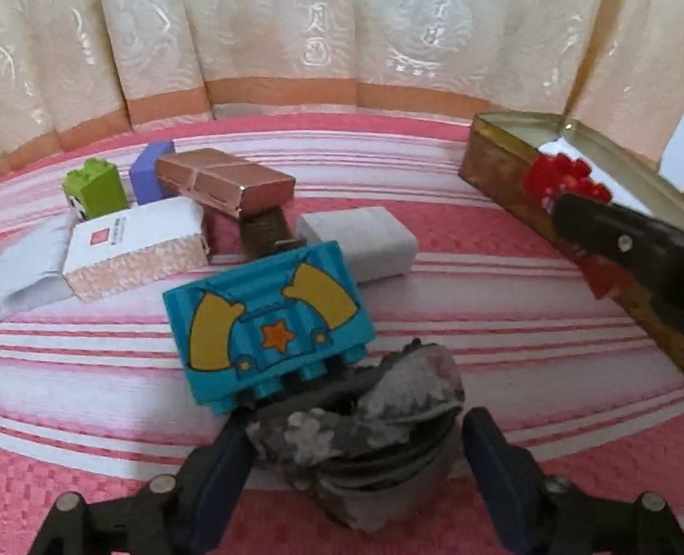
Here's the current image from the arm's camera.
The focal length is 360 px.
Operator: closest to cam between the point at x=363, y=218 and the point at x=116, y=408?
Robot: the point at x=116, y=408
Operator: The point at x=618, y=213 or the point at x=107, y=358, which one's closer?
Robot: the point at x=618, y=213
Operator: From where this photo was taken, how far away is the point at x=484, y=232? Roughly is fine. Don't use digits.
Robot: eight inches
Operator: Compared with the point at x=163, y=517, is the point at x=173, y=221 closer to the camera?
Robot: nope
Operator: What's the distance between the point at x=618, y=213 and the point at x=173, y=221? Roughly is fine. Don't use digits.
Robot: seven inches
